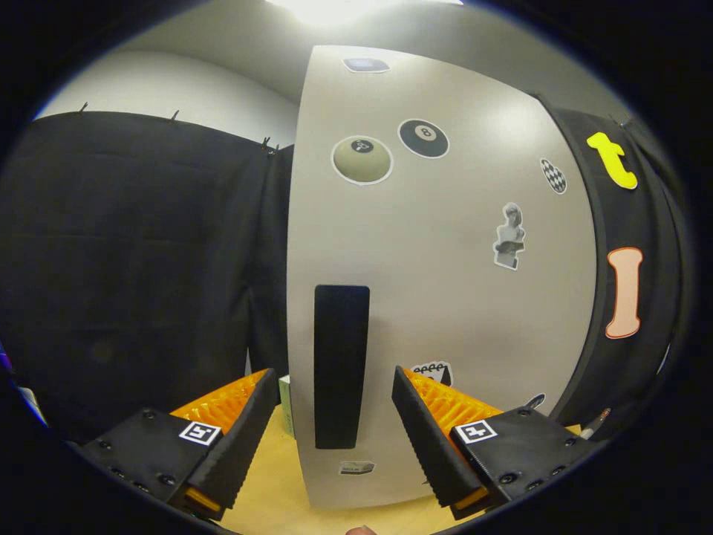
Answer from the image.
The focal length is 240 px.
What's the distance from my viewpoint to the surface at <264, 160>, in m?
Somewhere near 1.054 m.
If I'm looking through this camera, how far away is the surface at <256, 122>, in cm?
Somewhere near 122.7 cm.
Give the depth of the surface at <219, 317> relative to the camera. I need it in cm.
Depth: 80.9 cm.
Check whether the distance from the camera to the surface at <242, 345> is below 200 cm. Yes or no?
Yes
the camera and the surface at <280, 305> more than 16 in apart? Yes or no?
Yes
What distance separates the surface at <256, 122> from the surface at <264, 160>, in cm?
Close to 53.4 cm.
